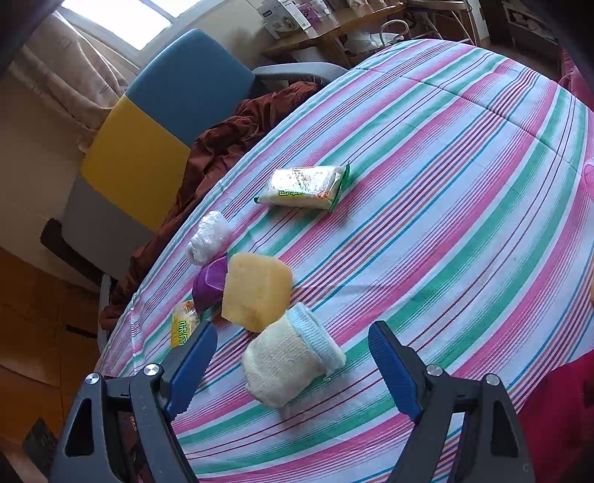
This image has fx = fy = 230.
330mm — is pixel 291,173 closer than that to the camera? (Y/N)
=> Y
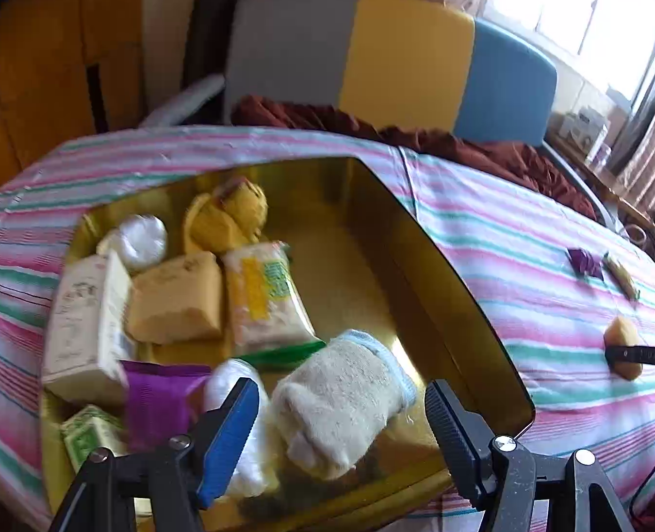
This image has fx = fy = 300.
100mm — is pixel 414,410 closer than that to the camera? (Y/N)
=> N
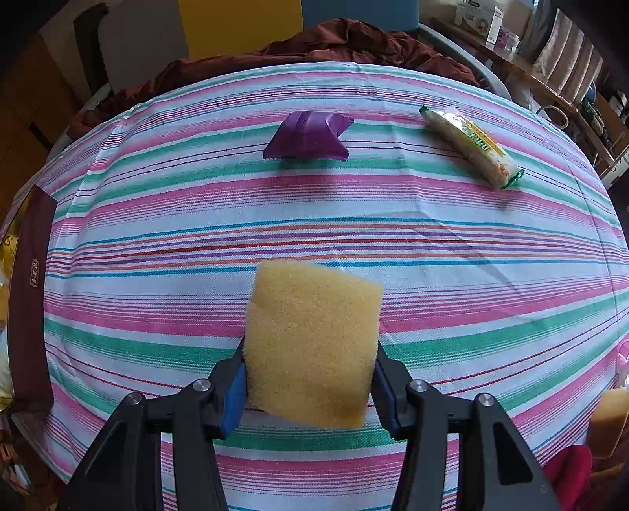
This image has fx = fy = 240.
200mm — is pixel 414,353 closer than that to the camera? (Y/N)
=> Y
